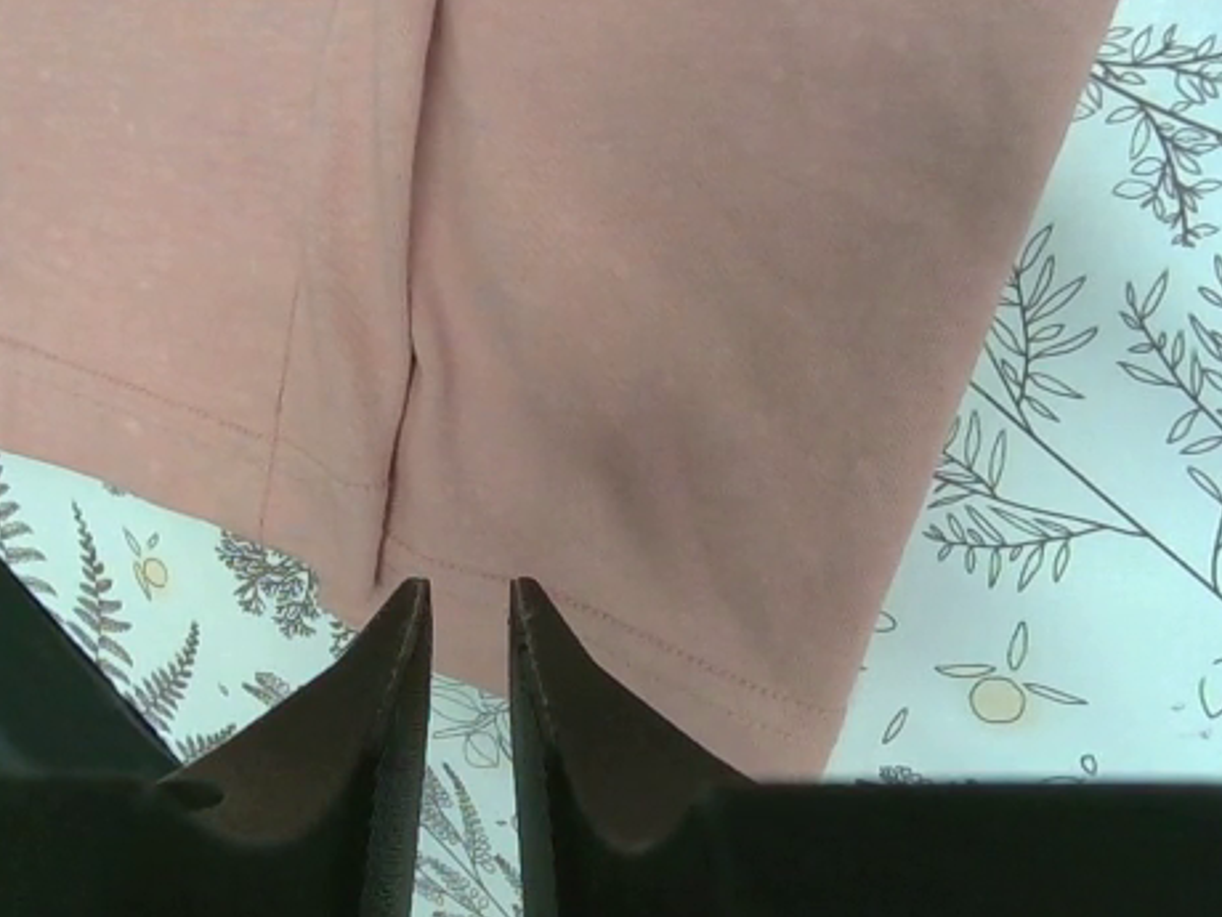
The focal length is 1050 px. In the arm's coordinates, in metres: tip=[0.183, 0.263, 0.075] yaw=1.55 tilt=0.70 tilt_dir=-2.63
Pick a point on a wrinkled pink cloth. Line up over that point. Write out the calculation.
Wrinkled pink cloth: pixel (466, 203)
Where the gripper would land: (596, 484)
Error right in the image ≈ -0.027 m
Error up in the image ≈ 0.052 m
Image right, in the arm's axes = (cos(yaw), sin(yaw)) = (cos(1.55), sin(1.55)) = (0.021, 1.000)
Image up, in the arm's axes = (-sin(yaw), cos(yaw)) = (-1.000, 0.021)
Move = error right · image right + error up · image up = -0.027 · (0.021, 1.000) + 0.052 · (-1.000, 0.021) = (-0.053, -0.026) m
New position = tip + move = (0.183, 0.263) + (-0.053, -0.026) = (0.130, 0.237) m
Length of the move = √((-0.053)² + (-0.026)²) = 0.059 m
Lined up already (within 0.02 m)? 0.059 ≥ 0.02, so no
